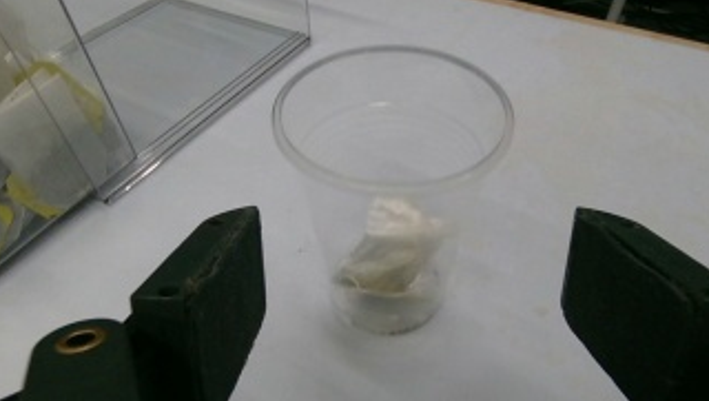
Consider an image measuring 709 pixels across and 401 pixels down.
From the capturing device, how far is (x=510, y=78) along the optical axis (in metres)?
0.320

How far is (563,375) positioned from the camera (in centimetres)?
18.0

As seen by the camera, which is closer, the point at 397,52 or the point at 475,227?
the point at 397,52

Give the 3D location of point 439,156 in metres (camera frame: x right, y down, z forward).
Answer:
(0.031, -0.016, 0.174)

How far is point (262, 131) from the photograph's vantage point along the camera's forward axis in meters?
0.289

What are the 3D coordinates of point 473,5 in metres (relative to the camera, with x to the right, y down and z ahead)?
(0.096, -0.158, 0.392)

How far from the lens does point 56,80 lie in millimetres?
209

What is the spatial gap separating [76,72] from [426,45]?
22.6 centimetres

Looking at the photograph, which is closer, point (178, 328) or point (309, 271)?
point (178, 328)

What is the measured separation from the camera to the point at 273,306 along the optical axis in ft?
0.678

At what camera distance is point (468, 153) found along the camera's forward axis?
6.38 inches

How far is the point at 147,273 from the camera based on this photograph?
22.2 cm

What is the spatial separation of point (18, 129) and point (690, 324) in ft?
0.776

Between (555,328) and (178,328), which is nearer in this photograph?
(178,328)

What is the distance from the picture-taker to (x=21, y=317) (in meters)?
0.208

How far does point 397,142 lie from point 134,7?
0.187 m

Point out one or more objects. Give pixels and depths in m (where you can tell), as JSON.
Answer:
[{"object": "crumpled white tea bag", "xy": [388, 249], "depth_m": 0.147}, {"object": "clear plastic cup", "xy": [391, 167]}]

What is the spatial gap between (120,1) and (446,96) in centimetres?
20.2
